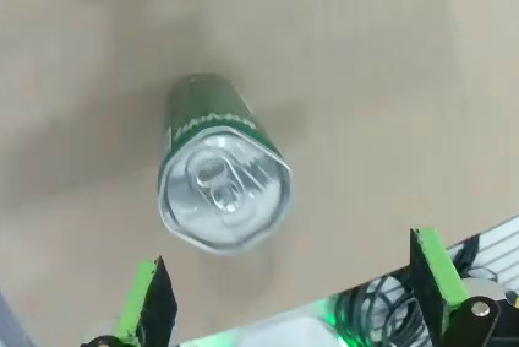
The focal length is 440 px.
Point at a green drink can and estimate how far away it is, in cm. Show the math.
Position in the image: (224, 178)
Endpoints: (162, 164), (285, 164)
Span in pixels = 285 - 162 = 123 px
Actual span: about 4.8 cm
Depth = focal length * actual span / span in pixels = 440 * 4.8 / 123 = 17.2 cm
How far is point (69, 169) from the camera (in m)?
0.288
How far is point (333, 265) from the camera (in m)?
0.352
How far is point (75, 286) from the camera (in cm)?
31.0
